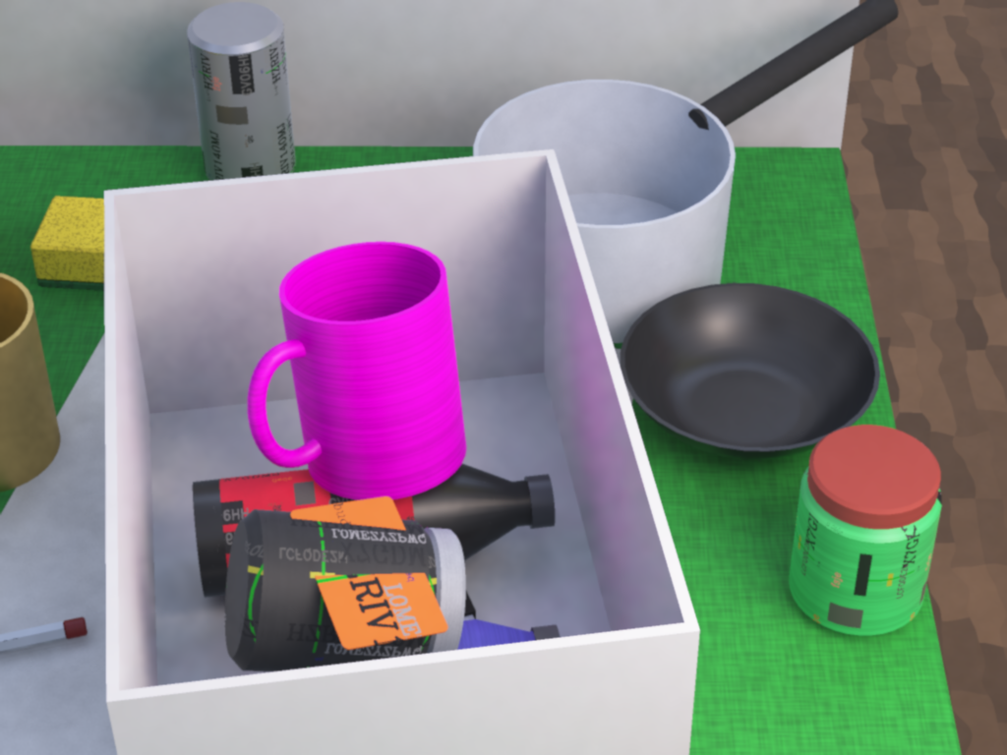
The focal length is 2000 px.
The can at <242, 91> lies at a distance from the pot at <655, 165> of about 29 centimeters.
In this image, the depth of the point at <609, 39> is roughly 147 centimeters.
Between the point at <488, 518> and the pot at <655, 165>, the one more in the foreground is the point at <488, 518>.
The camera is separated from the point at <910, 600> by 110 centimeters.
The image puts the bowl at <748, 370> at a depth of 128 centimeters.
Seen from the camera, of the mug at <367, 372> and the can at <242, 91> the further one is the can.
